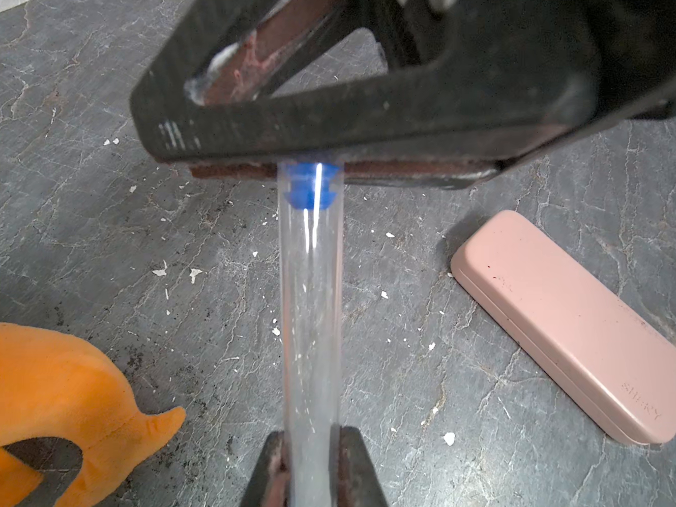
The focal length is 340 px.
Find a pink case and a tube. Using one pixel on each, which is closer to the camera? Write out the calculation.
Pink case: at (604, 355), depth: about 22.6 cm
Tube: at (305, 424), depth: about 8.2 cm
Comparison: 8.2 < 22.6
Closer to the camera: tube
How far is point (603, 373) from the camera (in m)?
0.22
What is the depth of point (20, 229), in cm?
25.3
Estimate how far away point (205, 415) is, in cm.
21.3
